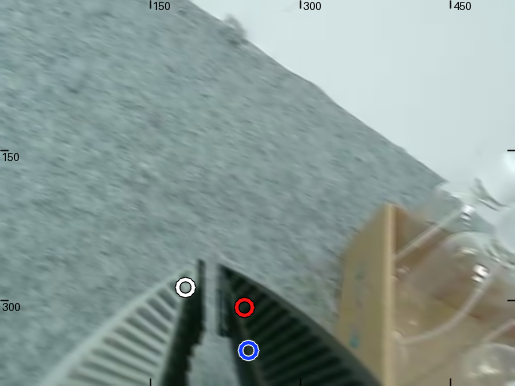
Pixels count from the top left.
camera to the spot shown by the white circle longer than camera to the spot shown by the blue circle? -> yep
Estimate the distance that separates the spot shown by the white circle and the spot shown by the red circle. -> 2 cm
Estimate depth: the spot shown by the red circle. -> 11 cm
